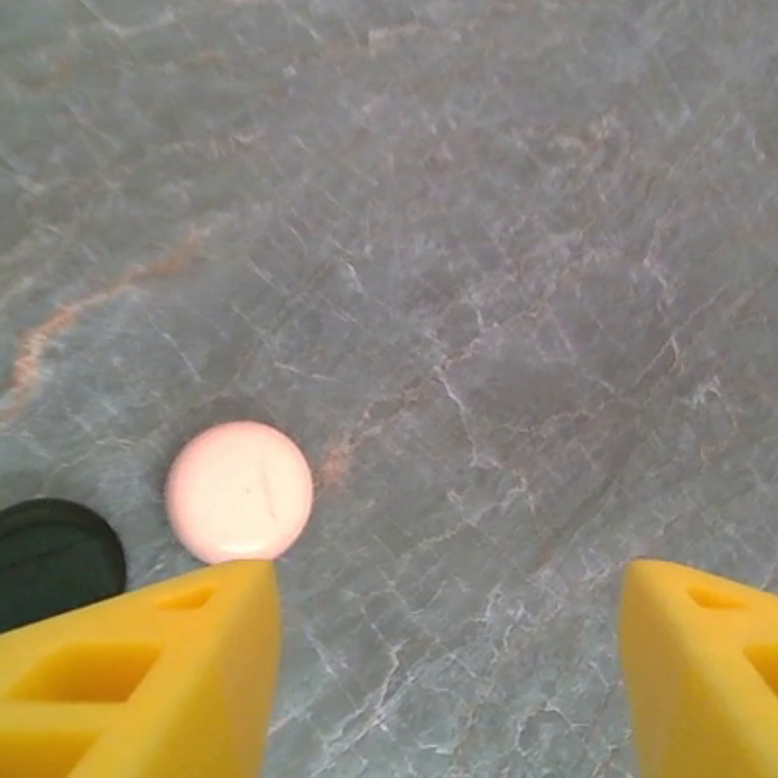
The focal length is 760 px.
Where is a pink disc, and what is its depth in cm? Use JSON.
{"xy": [239, 490], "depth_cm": 25.6}
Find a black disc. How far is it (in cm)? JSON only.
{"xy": [35, 566], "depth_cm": 22.2}
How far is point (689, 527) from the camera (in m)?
0.361
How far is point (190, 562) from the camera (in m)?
0.258
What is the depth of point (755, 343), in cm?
42.4
